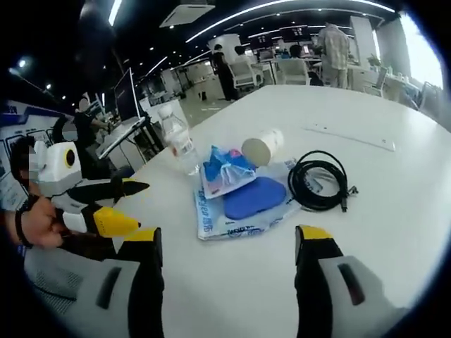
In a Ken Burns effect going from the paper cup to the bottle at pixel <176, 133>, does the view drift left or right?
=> left
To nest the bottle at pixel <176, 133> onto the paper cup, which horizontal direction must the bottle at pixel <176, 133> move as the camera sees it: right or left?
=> right
